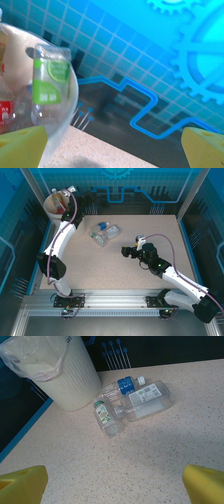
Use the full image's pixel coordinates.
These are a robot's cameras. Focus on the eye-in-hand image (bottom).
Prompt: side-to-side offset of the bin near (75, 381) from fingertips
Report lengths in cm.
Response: left by 13.4 centimeters

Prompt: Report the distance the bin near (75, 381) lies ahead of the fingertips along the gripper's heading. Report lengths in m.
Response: ~0.425 meters

